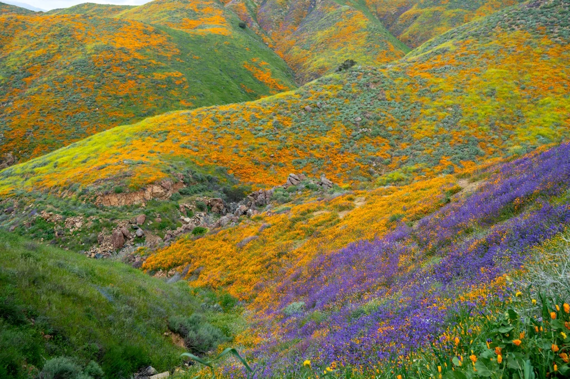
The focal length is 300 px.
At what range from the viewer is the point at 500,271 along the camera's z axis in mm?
4480

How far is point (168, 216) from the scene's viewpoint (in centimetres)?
2092

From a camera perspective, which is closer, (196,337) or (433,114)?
(196,337)

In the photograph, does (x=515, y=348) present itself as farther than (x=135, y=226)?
No

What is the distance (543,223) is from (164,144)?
29377 mm

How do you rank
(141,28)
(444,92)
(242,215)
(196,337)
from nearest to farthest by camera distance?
(196,337) → (242,215) → (444,92) → (141,28)

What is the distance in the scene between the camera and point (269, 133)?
31203mm

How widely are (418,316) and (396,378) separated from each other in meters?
1.81

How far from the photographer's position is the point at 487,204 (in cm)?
780

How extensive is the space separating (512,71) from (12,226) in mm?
46518

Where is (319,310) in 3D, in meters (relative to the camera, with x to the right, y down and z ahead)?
(0.80, 2.79, 6.86)

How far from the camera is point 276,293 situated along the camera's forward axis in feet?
32.2

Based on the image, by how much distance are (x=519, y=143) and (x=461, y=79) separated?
43.9ft

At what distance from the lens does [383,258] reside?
26.7ft

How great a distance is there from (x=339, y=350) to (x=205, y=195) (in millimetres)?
20473

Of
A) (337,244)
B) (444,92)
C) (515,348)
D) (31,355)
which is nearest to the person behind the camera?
(515,348)

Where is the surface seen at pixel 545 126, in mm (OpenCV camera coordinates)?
(22157, -5368, 25375)

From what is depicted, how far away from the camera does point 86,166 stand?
2625 centimetres

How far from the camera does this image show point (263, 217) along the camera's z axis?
1786 centimetres

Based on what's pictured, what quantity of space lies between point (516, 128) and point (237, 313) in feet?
96.2

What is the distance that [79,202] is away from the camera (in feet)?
70.1

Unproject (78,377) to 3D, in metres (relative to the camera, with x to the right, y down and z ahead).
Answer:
(-3.06, 2.79, 4.43)

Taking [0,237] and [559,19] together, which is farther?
[559,19]
